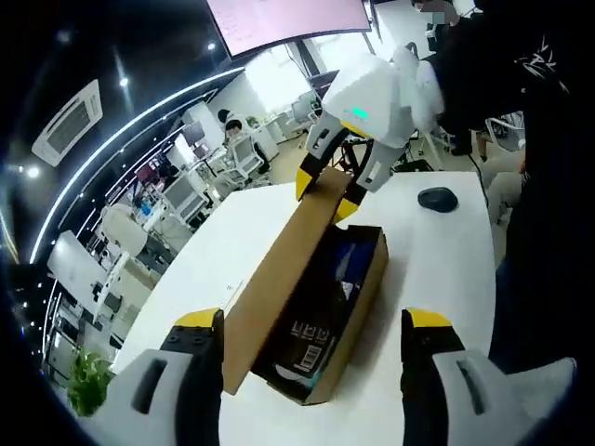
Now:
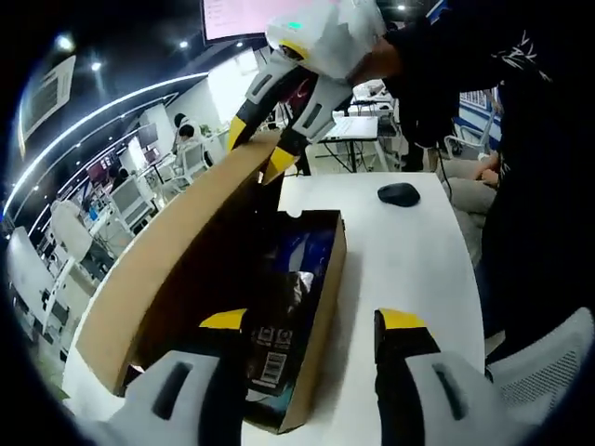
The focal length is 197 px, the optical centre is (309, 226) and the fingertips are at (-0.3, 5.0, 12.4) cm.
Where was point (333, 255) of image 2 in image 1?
[371, 268]
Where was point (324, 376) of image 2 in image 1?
[353, 366]
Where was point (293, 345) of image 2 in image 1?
[327, 341]
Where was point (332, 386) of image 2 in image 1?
[360, 376]
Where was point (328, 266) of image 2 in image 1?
[363, 279]
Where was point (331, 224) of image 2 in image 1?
[373, 238]
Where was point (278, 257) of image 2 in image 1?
[326, 267]
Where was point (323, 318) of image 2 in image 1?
[356, 320]
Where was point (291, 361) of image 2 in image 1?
[324, 354]
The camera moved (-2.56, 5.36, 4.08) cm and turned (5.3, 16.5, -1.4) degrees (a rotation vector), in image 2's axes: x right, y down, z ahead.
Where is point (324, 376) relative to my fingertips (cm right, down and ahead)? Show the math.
In image 1: (353, 366)
Lens distortion: too large to triangulate
Estimated depth ~ 18.8 cm
Right of the camera ~ 1.9 cm
Down from the camera ~ 18.4 cm
Offset = (right, down, depth) - fingertips = (1.9, 18.4, 18.8) - (-0.3, 5.0, 12.4) = (2.2, 13.4, 6.4) cm
Between the fingers? no
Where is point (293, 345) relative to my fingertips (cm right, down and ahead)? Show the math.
In image 1: (327, 341)
Lens distortion: too large to triangulate
Estimated depth ~ 17.3 cm
Right of the camera ~ -1.6 cm
Down from the camera ~ 12.1 cm
Offset = (right, down, depth) - fingertips = (-1.6, 12.1, 17.3) - (-0.3, 5.0, 12.4) = (-1.3, 7.1, 4.9) cm
Between the fingers? no
